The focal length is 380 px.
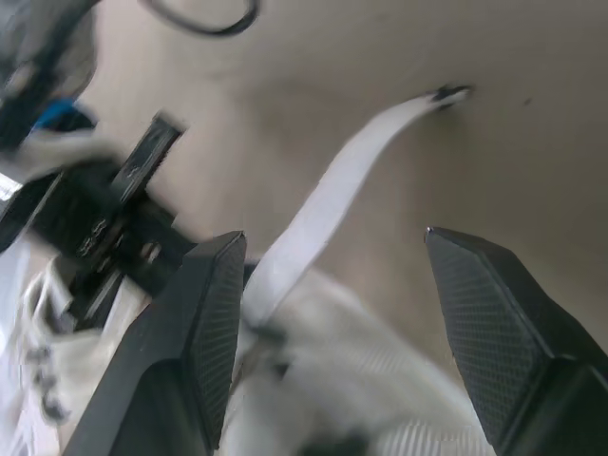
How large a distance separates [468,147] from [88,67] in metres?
0.143

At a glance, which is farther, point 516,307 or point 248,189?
point 248,189

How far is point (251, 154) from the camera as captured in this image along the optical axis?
220 millimetres

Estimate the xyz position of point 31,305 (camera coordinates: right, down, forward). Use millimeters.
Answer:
(-238, 69, 320)

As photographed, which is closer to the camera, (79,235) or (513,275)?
(513,275)

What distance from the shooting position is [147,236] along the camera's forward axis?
0.183 meters

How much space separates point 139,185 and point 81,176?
24 mm

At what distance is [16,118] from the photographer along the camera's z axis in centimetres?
12.8

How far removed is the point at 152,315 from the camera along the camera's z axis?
6.5 cm

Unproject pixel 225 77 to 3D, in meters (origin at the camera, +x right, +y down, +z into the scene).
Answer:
(-0.054, -0.099, 0.248)

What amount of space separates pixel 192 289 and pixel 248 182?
156mm

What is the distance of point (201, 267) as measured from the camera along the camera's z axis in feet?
0.241

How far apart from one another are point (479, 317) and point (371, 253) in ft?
0.252

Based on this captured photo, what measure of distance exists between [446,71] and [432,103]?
0.014 metres

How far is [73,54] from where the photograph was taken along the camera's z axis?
0.132m

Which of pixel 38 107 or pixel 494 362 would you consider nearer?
pixel 494 362

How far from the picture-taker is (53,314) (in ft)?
1.037

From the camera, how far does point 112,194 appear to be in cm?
16.9

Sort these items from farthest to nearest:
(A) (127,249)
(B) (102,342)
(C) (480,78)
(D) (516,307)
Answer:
1. (B) (102,342)
2. (A) (127,249)
3. (C) (480,78)
4. (D) (516,307)

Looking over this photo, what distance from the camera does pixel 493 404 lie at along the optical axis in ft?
0.227

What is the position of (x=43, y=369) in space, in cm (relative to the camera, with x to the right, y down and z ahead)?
(-21.6, 11.7, 30.2)

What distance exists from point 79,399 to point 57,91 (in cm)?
30.5

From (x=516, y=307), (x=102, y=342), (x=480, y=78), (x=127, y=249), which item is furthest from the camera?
(x=102, y=342)
